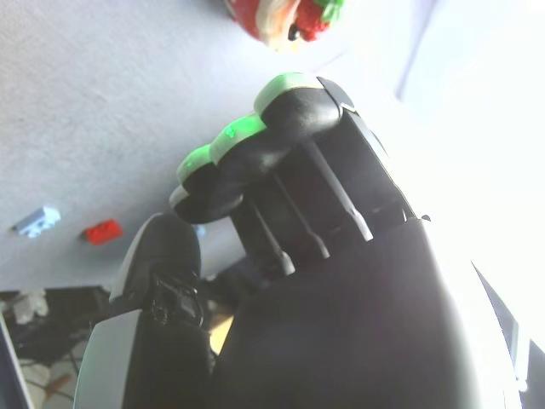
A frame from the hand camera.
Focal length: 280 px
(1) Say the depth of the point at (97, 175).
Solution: About 252 mm
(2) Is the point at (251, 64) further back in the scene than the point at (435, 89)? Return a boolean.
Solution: False
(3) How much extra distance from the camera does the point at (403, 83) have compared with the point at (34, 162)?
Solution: About 223 mm
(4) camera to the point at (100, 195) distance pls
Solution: About 279 mm
